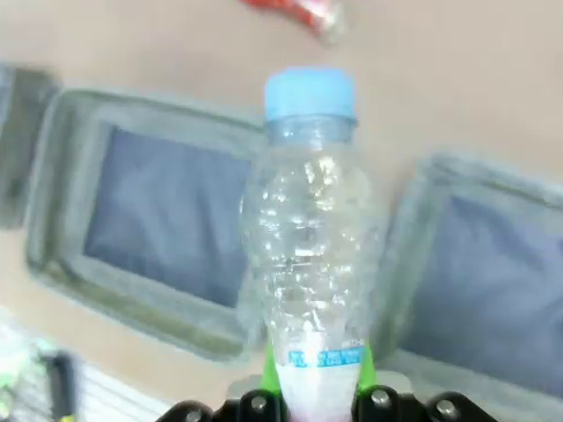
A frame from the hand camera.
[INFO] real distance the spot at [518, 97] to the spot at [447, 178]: 0.12m
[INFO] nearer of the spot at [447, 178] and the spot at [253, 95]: the spot at [447, 178]
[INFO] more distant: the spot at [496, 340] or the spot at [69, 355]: the spot at [69, 355]
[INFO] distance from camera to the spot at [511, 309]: 0.37m
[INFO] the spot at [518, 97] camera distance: 0.38m
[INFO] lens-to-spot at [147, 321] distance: 0.41m
